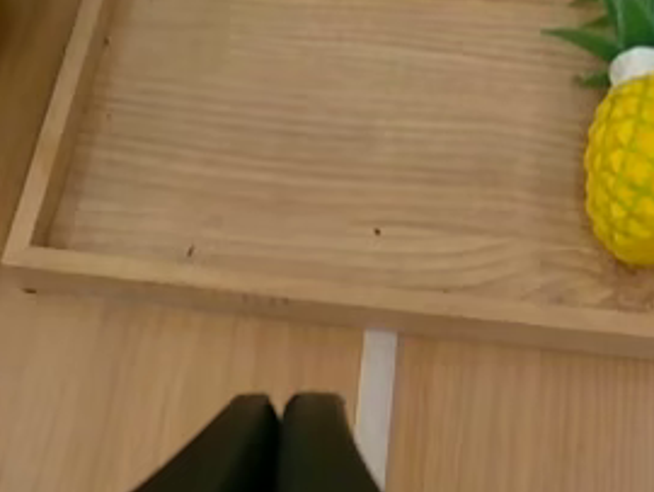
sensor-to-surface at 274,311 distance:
33.8 centimetres
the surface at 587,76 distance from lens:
36.8 centimetres
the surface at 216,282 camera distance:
32.7 centimetres
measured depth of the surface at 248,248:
34.7 centimetres
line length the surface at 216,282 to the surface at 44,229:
6.9 centimetres
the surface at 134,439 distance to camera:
33.1 centimetres
